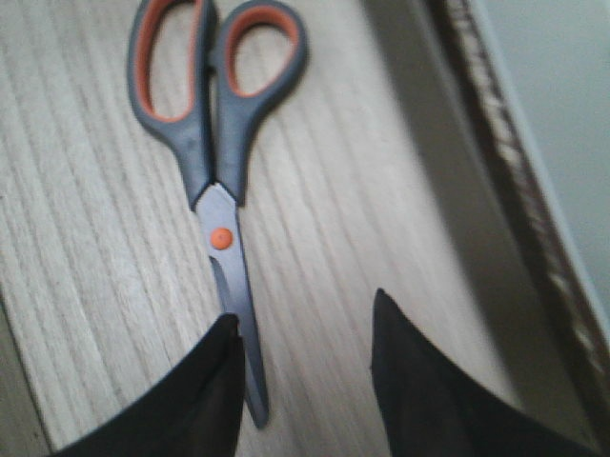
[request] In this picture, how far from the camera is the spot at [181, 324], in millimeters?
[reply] 200 mm
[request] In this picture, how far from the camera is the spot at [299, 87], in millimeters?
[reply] 220 mm
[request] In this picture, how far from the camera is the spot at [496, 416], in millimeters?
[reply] 69 mm
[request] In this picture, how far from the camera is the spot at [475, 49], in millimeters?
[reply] 136 mm
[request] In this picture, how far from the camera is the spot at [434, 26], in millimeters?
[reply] 148 mm
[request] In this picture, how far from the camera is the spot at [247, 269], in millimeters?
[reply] 204 mm
